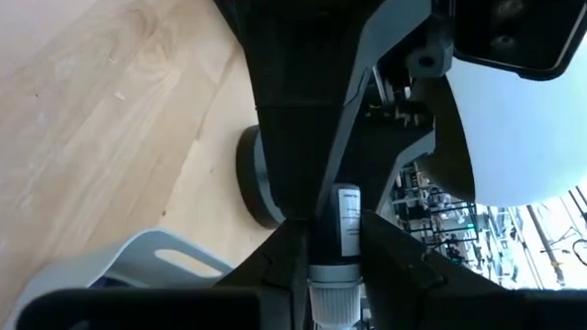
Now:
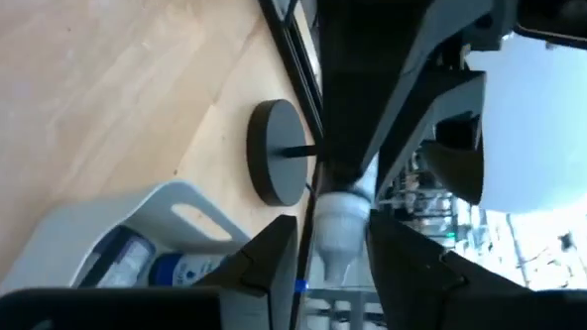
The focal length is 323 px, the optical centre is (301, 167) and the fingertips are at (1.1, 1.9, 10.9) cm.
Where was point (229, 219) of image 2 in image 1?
[214, 256]
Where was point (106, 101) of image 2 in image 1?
[83, 156]
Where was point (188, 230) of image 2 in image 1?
[177, 271]
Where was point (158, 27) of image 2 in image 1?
[129, 75]
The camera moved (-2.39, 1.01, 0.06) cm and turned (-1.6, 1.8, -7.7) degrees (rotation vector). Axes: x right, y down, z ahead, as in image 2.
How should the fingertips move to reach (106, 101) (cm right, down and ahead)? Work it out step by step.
In image 1: (83, 156)
Lens distortion: small
Corrected for the turn = (83, 156) rotated by (1.6, -1.8, 7.7) degrees = (71, 116)
Shift in x = 71 - 106 = -35 px
Pixels from centre = 71 - 301 = -230 px
Depth = (focal length * move right - pixels from centre * move ahead) / shift = (323 * (-2.39) - (-230) * 0.06) / (-35) = (-771.97 - (-13.8)) / (-35) = -758.17 / (-35) = 21.7 cm
Right of the camera: about -13.3 cm
Down from the camera: about -4.5 cm
From the fingertips = (right, down, depth) - fingertips = (-13.3, -4.5, 21.7) - (1.1, 1.9, 10.9) = (-14.4, -6.4, 10.8) cm
Between the fingers? no
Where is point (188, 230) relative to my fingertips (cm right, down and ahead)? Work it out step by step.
In image 1: (177, 271)
Lens distortion: small
Corrected for the turn = (177, 271) rotated by (1.6, -1.8, 7.7) degrees = (154, 244)
Shift in x = 154 - 188 = -34 px
Pixels from centre = 154 - 301 = -147 px
Depth = (focal length * move right - pixels from centre * move ahead) / shift = (323 * (-2.39) - (-147) * 0.06) / (-34) = (-771.97 - (-8.82)) / (-34) = -763.15 / (-34) = 22.4 cm
Right of the camera = (x - centre x) * depth / focal length = (188 - 301) * 22.4 / 323 = -7.8 cm
Down from the camera = (y - centre y) * depth / focal length = (230 - 167) * 22.4 / 323 = 4.4 cm
From the fingertips = (right, down, depth) - fingertips = (-7.8, 4.4, 22.4) - (1.1, 1.9, 10.9) = (-8.9, 2.5, 11.5) cm
Between the fingers? no
